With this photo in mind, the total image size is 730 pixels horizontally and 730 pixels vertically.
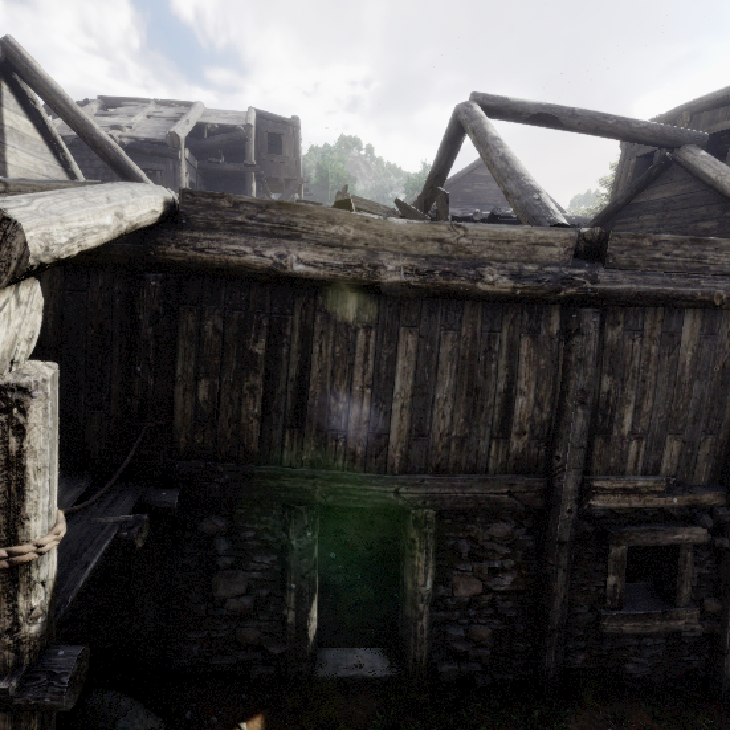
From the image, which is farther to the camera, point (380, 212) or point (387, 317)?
point (380, 212)

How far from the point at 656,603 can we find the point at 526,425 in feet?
10.4

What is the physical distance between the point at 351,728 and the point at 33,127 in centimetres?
1224

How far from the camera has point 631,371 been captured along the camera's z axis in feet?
16.9

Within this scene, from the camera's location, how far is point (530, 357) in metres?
4.99

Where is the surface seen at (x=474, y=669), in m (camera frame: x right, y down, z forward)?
(1.38, 3.83, 5.52)

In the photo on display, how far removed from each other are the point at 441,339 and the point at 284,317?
1784 mm

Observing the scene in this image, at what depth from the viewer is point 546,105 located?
29.0 ft

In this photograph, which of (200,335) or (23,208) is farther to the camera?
(200,335)

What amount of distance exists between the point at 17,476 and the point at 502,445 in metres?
4.55

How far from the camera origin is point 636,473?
542 cm

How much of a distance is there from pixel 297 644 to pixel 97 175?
1767 cm

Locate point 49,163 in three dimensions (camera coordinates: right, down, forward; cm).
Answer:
(-733, -469, 943)

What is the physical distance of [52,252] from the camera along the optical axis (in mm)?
2253

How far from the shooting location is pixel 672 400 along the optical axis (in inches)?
208

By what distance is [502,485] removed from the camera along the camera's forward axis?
202 inches

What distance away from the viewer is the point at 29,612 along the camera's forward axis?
2.51m

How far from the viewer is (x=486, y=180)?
22.9 metres

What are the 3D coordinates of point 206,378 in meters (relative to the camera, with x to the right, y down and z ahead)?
(-1.71, 0.14, 4.50)

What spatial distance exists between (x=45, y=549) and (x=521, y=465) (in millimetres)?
4636

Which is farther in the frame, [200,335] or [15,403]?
[200,335]

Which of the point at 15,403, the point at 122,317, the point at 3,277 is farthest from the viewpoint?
the point at 122,317

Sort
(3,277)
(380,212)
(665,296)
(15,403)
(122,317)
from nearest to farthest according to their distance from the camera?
(3,277)
(15,403)
(122,317)
(665,296)
(380,212)
